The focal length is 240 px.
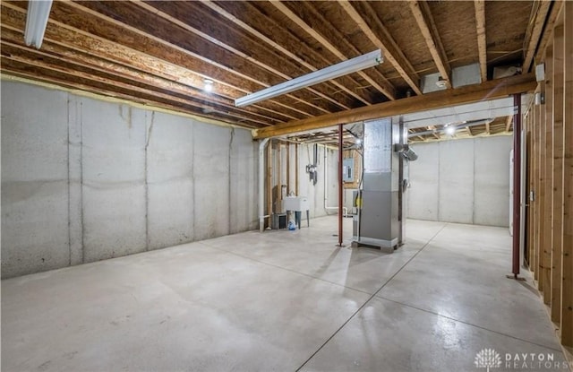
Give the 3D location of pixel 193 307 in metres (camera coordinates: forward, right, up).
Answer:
(2.35, -0.89, -1.16)

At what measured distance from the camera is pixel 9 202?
10.2 ft

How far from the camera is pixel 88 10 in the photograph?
192 centimetres

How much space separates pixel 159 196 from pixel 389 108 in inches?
169

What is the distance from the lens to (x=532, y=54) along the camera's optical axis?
2.49 meters

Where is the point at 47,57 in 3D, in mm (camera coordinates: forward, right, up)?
(2715, -2664, 1424)

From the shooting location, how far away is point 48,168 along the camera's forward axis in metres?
3.38

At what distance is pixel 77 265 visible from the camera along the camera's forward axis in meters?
3.57

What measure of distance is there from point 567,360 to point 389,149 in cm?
317

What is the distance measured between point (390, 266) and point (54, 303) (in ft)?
12.9

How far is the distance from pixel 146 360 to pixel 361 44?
10.9ft

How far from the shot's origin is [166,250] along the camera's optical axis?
4.36m

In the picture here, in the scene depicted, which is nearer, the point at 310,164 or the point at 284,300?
the point at 284,300

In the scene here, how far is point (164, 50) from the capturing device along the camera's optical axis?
2.68 metres

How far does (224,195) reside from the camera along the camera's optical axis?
551 cm

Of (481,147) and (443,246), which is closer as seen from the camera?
(443,246)

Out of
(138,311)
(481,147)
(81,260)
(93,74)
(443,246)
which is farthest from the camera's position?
(481,147)

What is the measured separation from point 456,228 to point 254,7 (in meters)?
6.85

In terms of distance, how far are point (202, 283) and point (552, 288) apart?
3.32m

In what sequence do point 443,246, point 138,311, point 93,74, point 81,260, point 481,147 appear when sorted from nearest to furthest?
point 138,311, point 93,74, point 81,260, point 443,246, point 481,147

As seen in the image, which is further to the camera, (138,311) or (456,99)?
(456,99)

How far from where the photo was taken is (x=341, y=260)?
3.75 meters

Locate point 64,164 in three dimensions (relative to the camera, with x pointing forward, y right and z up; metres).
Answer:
(3.50, -3.18, 0.31)
